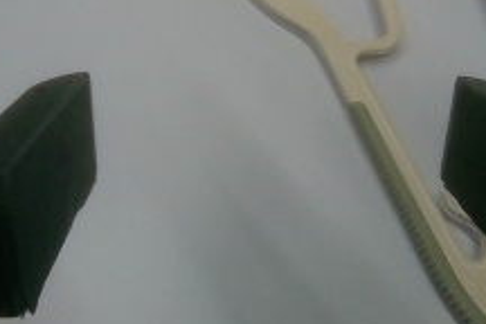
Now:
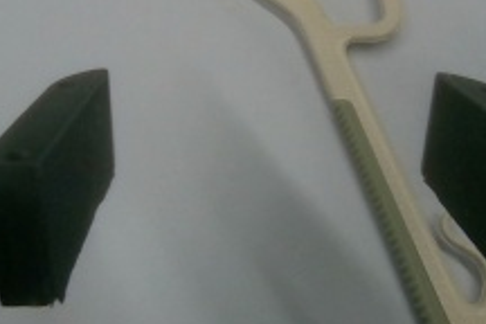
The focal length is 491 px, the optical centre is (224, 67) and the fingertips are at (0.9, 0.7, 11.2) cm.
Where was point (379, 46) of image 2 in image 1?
[384, 57]
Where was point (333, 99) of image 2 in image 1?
[349, 102]
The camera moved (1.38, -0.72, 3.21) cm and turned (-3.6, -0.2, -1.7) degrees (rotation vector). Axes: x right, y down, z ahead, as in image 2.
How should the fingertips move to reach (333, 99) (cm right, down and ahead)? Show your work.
In image 1: (349, 102)
Lens distortion: small
Without the rotation = (349, 102) rotated by (3.6, 0.2, 1.7) degrees = (350, 75)
Disparity in y = 75 - 99 = -24 px
Pixels from centre = 75 - 67 = 8 px
Depth = (focal length * move down - pixels from centre * move ahead) / disparity = (491 * (-0.72) - 8 * 3.21) / (-24) = (-353.52 - 25.68) / (-24) = -379.2 / (-24) = 15.8 cm
Right of the camera = (x - centre x) * depth / focal length = (333 - 224) * 15.8 / 491 = 3.5 cm
Down from the camera = (y - centre y) * depth / focal length = (99 - 67) * 15.8 / 491 = 1.0 cm
From the fingertips = (right, down, depth) - fingertips = (3.5, 1.0, 15.8) - (0.9, 0.7, 11.2) = (2.6, 0.3, 4.6) cm
Would the fingertips close on that exact spot? no
